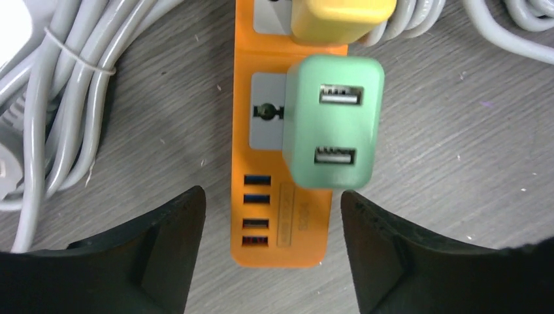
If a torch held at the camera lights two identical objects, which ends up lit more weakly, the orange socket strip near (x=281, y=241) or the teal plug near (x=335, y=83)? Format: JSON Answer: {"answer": "the orange socket strip"}
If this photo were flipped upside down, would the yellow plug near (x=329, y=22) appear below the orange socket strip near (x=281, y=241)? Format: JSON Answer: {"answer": "yes"}
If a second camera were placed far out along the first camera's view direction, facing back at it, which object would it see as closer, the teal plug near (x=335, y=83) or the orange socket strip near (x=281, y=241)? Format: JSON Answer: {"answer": "the orange socket strip"}
